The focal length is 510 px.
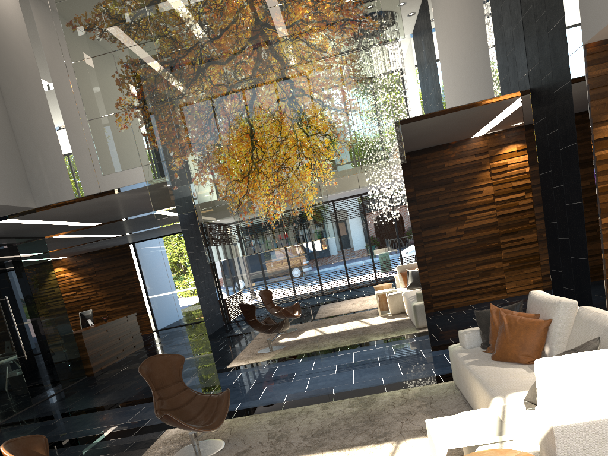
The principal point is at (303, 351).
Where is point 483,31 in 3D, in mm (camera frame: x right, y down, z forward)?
(1985, -3539, 5676)

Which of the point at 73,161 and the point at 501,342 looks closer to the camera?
the point at 501,342

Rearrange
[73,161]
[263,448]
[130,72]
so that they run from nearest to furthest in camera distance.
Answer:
[263,448], [130,72], [73,161]

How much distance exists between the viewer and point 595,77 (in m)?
4.47

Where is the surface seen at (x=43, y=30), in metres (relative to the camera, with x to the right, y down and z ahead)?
(-3.10, -3.82, 6.10)

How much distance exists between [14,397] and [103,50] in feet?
17.7

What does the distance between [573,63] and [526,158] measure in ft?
13.7

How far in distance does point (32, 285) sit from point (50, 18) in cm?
447

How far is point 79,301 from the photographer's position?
52.6 feet

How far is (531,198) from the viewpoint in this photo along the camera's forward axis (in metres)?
8.72

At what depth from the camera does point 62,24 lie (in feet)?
17.1

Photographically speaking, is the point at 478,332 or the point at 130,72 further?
the point at 130,72

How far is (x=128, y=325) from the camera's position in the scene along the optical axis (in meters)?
12.4

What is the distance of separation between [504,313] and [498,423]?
161 centimetres

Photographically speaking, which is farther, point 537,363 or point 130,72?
point 130,72

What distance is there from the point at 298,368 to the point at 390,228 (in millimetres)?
2118

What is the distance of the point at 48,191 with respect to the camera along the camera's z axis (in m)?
6.51

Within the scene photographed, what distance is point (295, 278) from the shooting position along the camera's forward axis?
21.2 ft

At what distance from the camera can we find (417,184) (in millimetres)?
8841

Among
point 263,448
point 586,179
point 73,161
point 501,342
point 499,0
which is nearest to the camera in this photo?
point 501,342

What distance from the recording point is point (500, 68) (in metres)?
5.74

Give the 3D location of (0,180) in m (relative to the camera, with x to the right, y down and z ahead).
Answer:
(-3.55, -1.99, 5.99)

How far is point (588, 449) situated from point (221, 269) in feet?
16.8
